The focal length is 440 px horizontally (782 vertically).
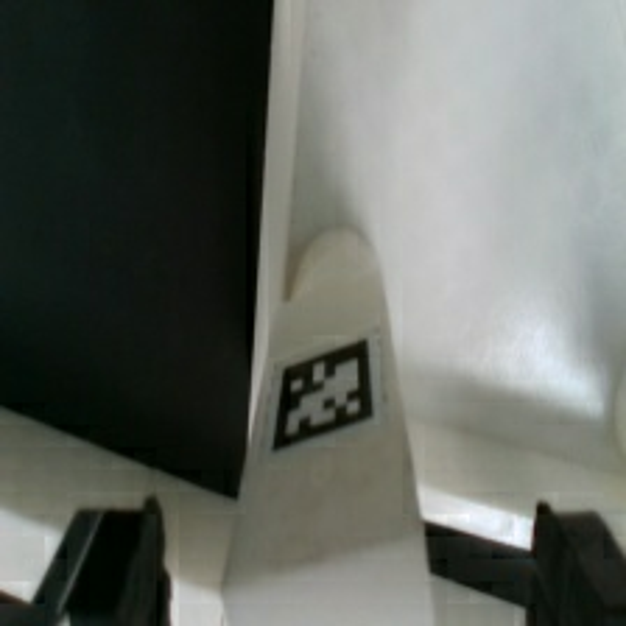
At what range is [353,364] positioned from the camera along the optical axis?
0.100 m

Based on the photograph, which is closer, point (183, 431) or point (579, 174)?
point (579, 174)

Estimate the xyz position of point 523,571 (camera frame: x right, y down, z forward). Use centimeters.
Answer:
(8.2, 5.9, 17.6)

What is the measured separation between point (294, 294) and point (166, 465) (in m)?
0.070

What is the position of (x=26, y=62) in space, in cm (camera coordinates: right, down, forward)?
(-9.6, -4.5, 14.5)

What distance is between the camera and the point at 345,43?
138 millimetres

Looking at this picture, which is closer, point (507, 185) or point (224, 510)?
point (507, 185)

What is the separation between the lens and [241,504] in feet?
0.268

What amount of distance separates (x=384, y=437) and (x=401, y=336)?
0.078 m

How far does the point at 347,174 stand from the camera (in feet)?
0.481

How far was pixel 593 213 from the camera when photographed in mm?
145

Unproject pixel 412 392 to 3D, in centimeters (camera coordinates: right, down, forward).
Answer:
(3.5, 1.7, 16.2)

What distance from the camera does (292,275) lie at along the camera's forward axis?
0.505 ft

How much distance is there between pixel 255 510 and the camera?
79 millimetres

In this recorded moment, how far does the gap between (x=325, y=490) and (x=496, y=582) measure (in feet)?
0.427

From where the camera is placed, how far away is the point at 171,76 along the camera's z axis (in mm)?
144

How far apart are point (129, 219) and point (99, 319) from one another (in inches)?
1.04

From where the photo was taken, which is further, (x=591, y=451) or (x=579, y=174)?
(x=591, y=451)

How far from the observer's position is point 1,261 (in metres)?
0.160

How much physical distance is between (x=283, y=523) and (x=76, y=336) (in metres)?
0.124
